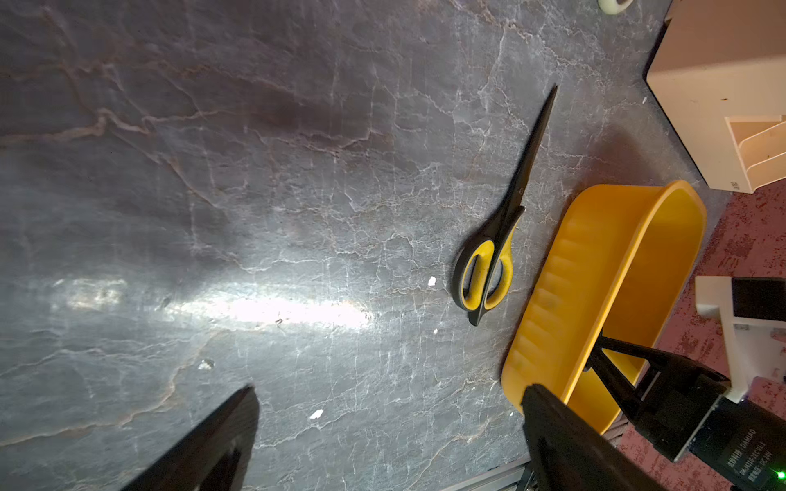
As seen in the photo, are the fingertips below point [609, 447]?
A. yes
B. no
B. no
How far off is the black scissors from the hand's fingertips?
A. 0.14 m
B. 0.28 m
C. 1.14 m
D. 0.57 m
A. 0.14 m
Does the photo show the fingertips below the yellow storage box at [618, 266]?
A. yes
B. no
A. yes
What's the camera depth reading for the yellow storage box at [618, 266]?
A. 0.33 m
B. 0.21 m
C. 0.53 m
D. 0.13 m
B. 0.21 m
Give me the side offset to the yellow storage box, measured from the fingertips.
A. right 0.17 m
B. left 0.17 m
A. right 0.17 m
